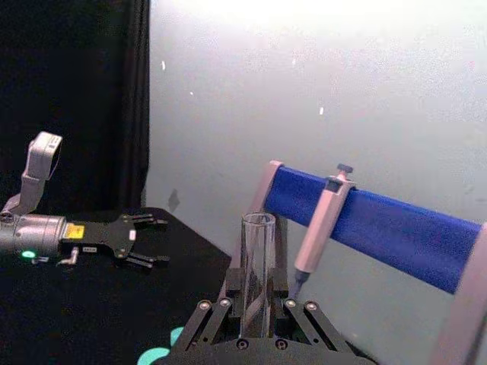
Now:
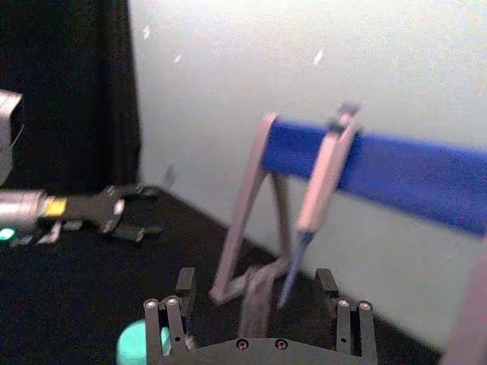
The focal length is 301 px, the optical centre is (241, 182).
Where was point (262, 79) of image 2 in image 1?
[268, 123]
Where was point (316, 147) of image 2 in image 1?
[315, 198]
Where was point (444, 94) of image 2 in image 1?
[430, 157]
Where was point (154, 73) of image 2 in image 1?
[166, 104]
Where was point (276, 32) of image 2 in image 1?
[283, 83]
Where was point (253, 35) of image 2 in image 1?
[262, 83]
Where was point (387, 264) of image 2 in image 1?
[377, 305]
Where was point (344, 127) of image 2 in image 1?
[340, 184]
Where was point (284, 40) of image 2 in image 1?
[291, 91]
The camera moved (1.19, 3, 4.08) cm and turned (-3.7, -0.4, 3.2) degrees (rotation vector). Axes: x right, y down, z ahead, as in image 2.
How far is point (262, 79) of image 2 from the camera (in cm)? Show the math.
Same point in image 1: (268, 123)
Lens distortion: small
Without the rotation = (268, 123) rotated by (3.7, 0.4, -3.2) degrees = (267, 101)
Disparity in y = 101 - 79 = 22 px
Pixels from centre = 101 - 182 = -81 px
Depth = (focal length × move down - pixels from centre × move ahead) / disparity = (301 × 3 - (-81) × 4.08) / 22 = (903 - (-330.48)) / 22 = 1233.48 / 22 = 56.1 cm
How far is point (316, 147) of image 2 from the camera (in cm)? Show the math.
Same point in image 1: (315, 198)
Lens distortion: small
Without the rotation = (315, 198) rotated by (3.7, 0.4, -3.2) degrees = (317, 174)
Disparity in y = 174 - 147 = 27 px
Pixels from centre = 174 - 182 = -8 px
Depth = (focal length × move down - pixels from centre × move ahead) / disparity = (301 × 3 - (-8) × 4.08) / 27 = (903 - (-32.64)) / 27 = 935.64 / 27 = 34.7 cm
